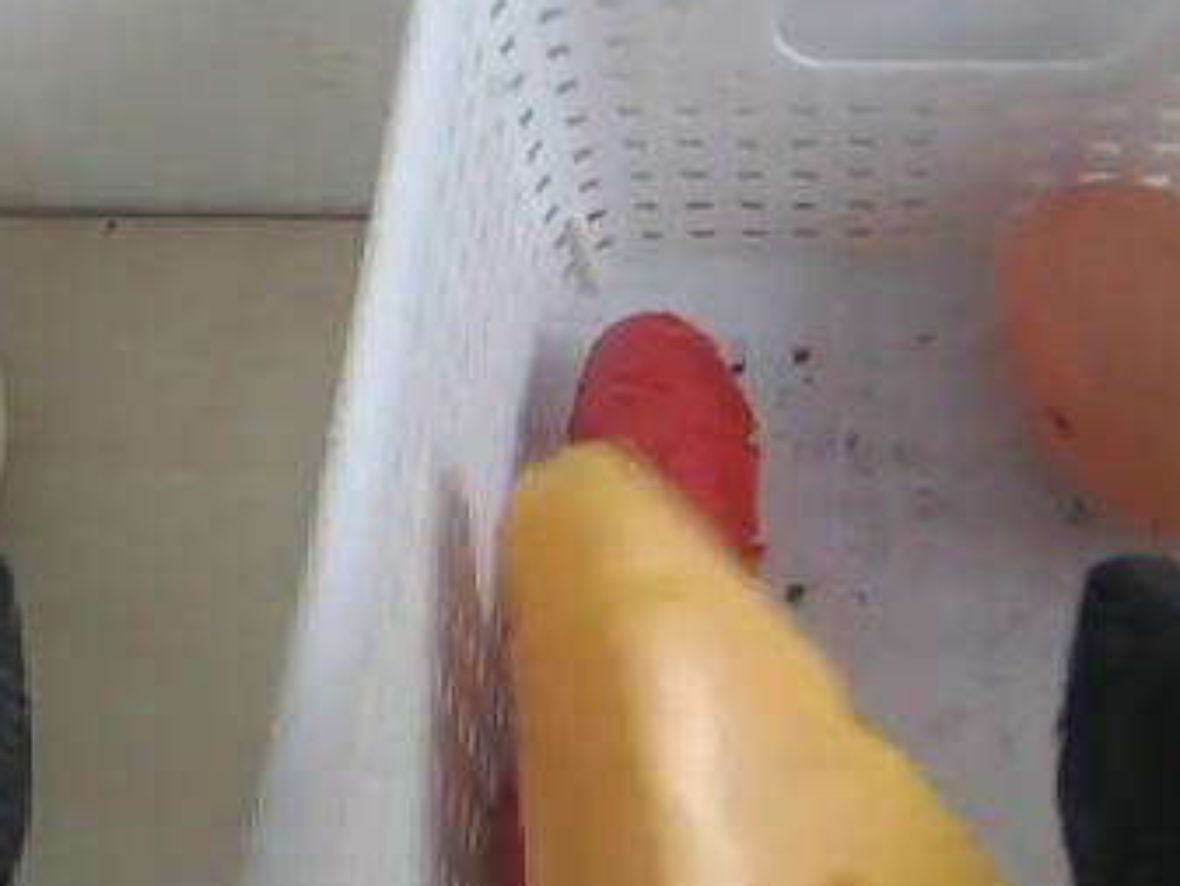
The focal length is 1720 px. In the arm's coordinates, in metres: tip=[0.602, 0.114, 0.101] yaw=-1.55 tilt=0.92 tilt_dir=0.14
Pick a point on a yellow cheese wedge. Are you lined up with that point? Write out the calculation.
Yellow cheese wedge: at (723, 793)
Spot straight below the gripper: (640, 877)
Error right in the picture: about 0.008 m
Error up in the picture: about 0.008 m
Picture right, in the arm's axes = (cos(yaw), sin(yaw)) = (cos(-1.55), sin(-1.55)) = (0.021, -1.000)
Picture up, in the arm's axes = (-sin(yaw), cos(yaw)) = (1.000, 0.021)
Move = error right * picture right + error up * picture up = 0.008 * (0.021, -1.000) + 0.008 * (1.000, 0.021) = (0.008, -0.008) m
Goal = tip + move = (0.602, 0.114) + (0.008, -0.008) = (0.610, 0.106) m
Length of the move = sqrt(0.008^2 + (-0.008)^2) = 0.011 m
Lined up (within 0.02 m)? 0.011 < 0.02, so yes
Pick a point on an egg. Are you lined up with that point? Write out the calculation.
Egg: at (1164, 362)
Spot straight below the gripper: (640, 877)
Error right in the picture: about 0.071 m
Error up in the picture: about 0.073 m
Picture right, in the arm's axes = (cos(yaw), sin(yaw)) = (cos(-1.55), sin(-1.55)) = (0.021, -1.000)
Picture up, in the arm's axes = (-sin(yaw), cos(yaw)) = (1.000, 0.021)
Move = error right * picture right + error up * picture up = 0.071 * (0.021, -1.000) + 0.073 * (1.000, 0.021) = (0.074, -0.069) m
Goal = tip + move = (0.602, 0.114) + (0.074, -0.069) = (0.676, 0.045) m
Length of the move = sqrt(0.074^2 + (-0.069)^2) = 0.101 m
Lined up (within 0.02 m)? 0.101 >= 0.02, so no
